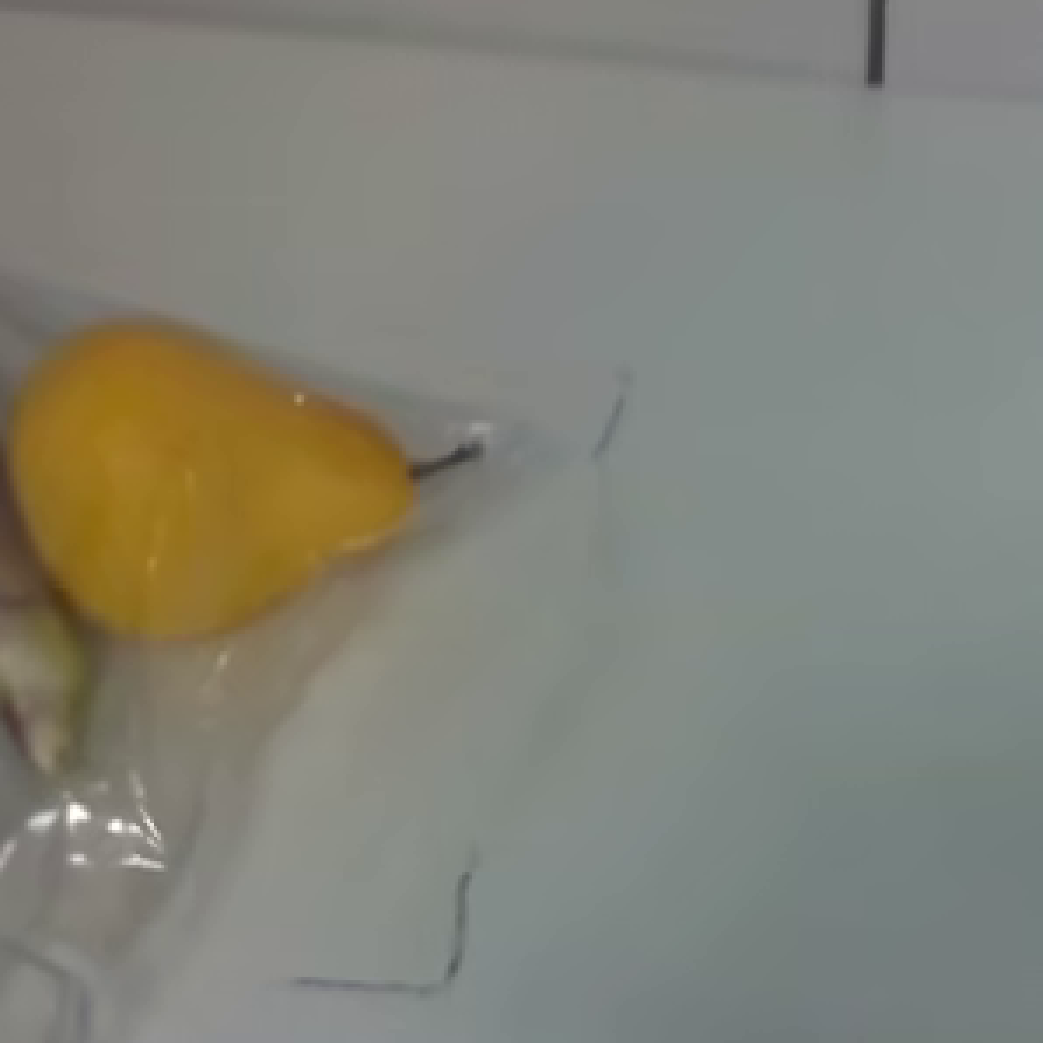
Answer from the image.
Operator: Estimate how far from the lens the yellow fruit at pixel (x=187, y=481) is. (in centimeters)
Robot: around 51.2 cm
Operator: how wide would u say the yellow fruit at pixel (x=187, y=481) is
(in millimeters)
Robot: around 81 mm
